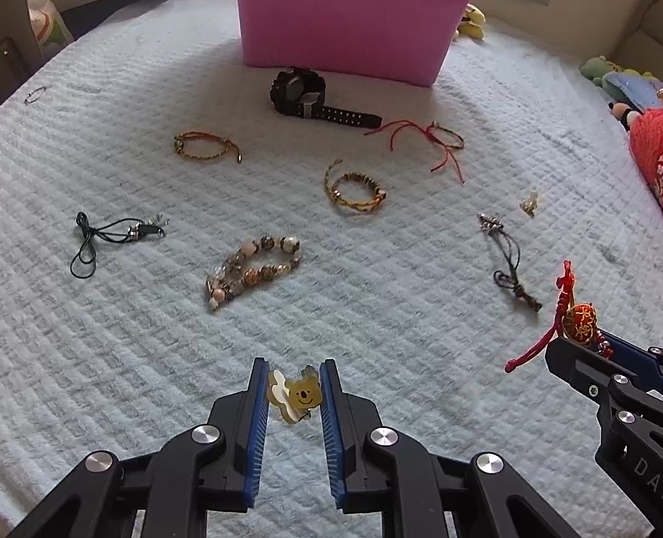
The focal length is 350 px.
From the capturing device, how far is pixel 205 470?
61mm

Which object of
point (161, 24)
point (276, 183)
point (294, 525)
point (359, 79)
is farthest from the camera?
point (161, 24)

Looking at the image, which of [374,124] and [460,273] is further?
[374,124]

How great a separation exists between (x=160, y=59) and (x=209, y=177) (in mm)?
351

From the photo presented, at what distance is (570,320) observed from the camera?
145mm

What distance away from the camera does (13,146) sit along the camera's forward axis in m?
0.316

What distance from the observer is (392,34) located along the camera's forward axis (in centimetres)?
41.0

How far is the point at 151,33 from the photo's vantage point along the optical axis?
54.5 centimetres

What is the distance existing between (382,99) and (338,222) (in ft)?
0.816

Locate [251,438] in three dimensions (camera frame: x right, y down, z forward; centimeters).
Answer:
(-1.8, 3.9, 7.2)

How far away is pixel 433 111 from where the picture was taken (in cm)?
43.8

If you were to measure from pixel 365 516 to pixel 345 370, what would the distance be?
0.097 meters

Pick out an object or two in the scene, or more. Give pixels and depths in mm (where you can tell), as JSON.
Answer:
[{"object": "black watch", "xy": [301, 91], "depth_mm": 404}, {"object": "black cord", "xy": [107, 236]}, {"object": "pink tub", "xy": [338, 23], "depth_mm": 396}, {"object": "pale blue blanket", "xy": [122, 333], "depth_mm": 212}, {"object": "white flower", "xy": [279, 387], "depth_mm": 117}, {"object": "beaded bracelet", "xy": [251, 268]}]

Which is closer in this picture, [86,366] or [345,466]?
[345,466]

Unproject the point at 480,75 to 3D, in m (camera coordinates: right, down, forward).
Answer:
(0.306, -0.385, 0.574)

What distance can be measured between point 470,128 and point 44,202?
0.527 m

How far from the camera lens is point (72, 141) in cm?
32.5

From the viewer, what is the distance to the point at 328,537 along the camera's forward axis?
6.31 inches
